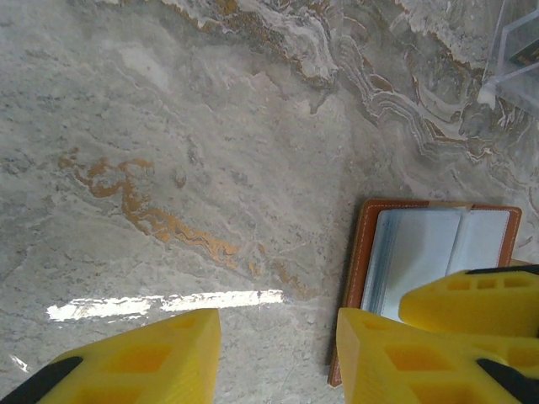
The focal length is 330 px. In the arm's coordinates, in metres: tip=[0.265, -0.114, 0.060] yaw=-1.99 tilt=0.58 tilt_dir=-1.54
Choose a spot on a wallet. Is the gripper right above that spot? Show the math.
Wallet: at (410, 243)
Going straight down, the gripper lands at: (216, 267)
Error right in the image ≈ 0.114 m
Error up in the image ≈ -0.010 m, ignoring height (the point only appears above the landing spot because of the viewpoint)
Image right, in the arm's axes = (cos(yaw), sin(yaw)) = (cos(-1.99), sin(-1.99)) = (-0.407, -0.913)
Image up, in the arm's axes = (-sin(yaw), cos(yaw)) = (0.913, -0.407)
Move = error right × image right + error up × image up = 0.114 × (-0.407, -0.913) + (-0.010) × (0.913, -0.407) = (-0.056, -0.100) m
Goal = tip + move = (0.265, -0.114) + (-0.056, -0.100) = (0.209, -0.214) m
Distance to move = √((-0.056)² + (-0.100)²) = 0.115 m
Lined up (within 0.02 m)? 0.115 ≥ 0.02, so no
